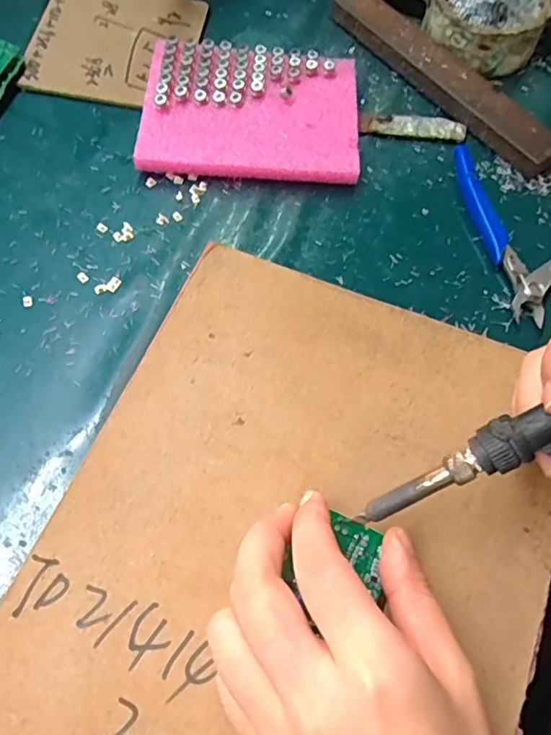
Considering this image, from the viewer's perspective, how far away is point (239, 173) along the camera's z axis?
1.149ft

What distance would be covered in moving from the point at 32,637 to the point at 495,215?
330 mm

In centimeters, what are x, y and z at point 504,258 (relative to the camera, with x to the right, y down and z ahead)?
(13.6, -6.5, 33.3)

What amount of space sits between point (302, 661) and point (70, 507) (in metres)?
0.13

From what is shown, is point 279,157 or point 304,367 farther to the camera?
point 279,157

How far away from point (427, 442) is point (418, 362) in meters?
0.04

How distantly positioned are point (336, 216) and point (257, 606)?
0.793 feet

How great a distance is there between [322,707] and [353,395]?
5.69 inches

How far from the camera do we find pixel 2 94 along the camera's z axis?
0.37 m

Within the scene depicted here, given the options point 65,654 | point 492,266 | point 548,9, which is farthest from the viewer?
point 548,9

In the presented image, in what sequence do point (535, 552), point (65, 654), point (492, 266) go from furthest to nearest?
1. point (492, 266)
2. point (535, 552)
3. point (65, 654)

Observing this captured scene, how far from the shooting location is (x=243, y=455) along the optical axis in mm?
266

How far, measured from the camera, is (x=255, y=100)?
37.0cm

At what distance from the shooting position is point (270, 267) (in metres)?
0.31

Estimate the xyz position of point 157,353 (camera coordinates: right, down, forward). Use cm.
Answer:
(-6.0, -0.7, 28.7)

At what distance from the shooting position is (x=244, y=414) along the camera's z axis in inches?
10.80

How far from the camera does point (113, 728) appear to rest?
0.22 m

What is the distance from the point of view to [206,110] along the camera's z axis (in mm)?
365

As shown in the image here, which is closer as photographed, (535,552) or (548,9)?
(535,552)

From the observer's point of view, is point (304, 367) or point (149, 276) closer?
point (304, 367)

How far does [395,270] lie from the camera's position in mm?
335

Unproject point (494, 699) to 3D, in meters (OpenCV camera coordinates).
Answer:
(0.089, 0.134, 0.227)

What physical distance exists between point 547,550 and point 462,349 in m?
0.10
